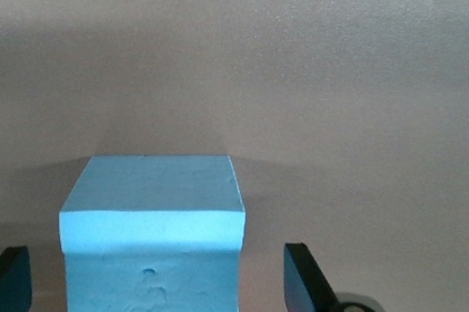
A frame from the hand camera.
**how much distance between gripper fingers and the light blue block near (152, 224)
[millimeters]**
Straight-line range from the fingertips to the light blue block near (152, 224): 38 mm.

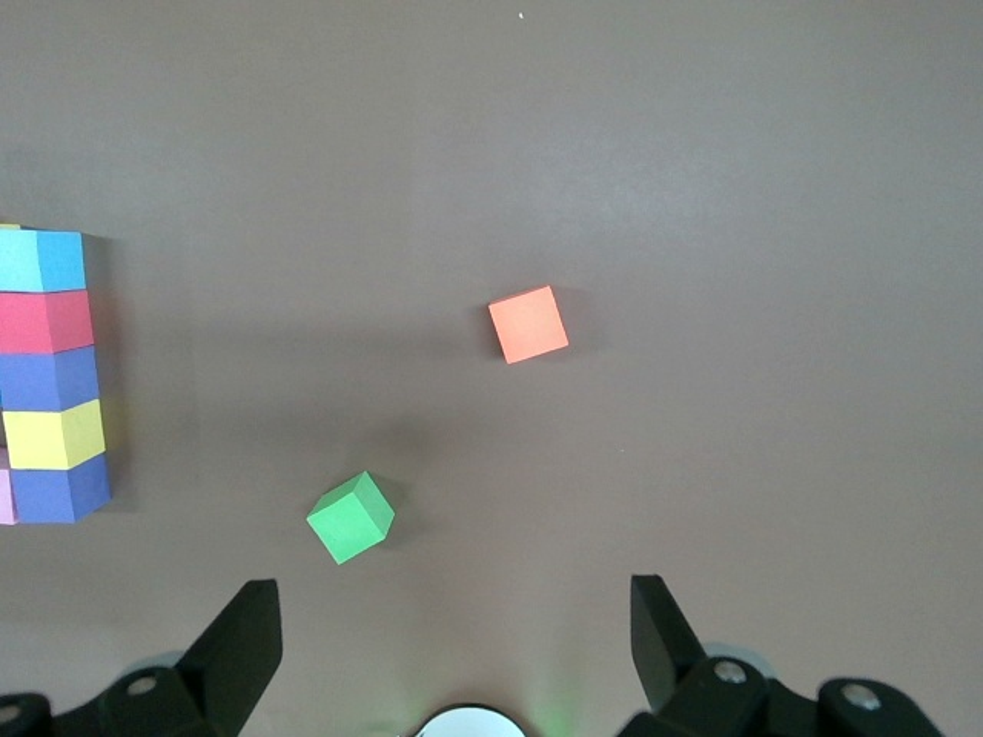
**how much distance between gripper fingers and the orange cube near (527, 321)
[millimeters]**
Straight-line range from the fingertips to the orange cube near (527, 321): 421 mm.

